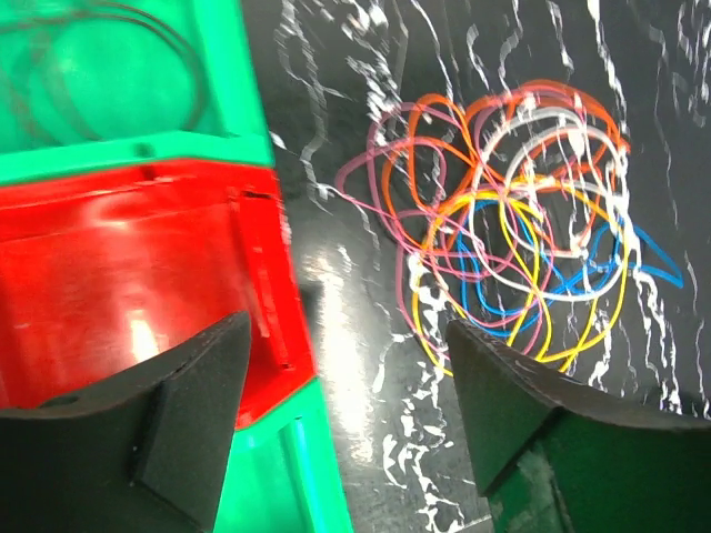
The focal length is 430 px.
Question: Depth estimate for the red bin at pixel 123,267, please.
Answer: Roughly 0.247m

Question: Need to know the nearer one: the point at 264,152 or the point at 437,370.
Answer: The point at 264,152

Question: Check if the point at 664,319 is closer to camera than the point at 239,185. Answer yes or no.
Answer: No

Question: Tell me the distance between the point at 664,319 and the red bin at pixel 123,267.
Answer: Roughly 0.400m

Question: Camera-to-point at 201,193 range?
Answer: Roughly 0.220m

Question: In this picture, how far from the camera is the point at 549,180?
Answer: Roughly 0.318m

